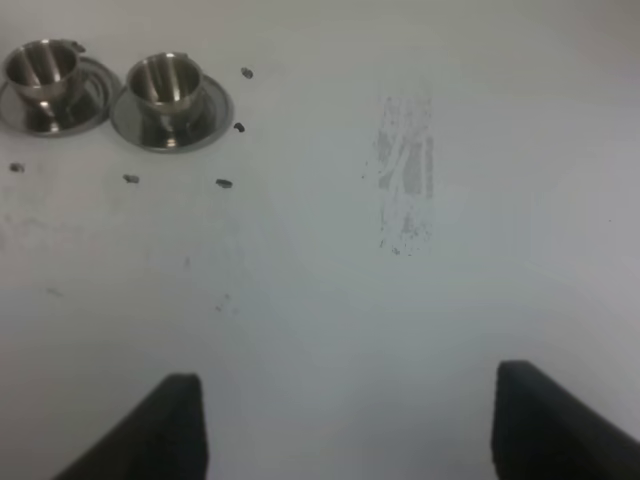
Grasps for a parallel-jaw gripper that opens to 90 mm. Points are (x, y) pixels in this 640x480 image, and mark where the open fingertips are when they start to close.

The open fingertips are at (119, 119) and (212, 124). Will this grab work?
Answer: Yes

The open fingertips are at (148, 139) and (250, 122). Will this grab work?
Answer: No

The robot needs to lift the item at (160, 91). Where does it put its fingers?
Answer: [[119, 114], [220, 98]]

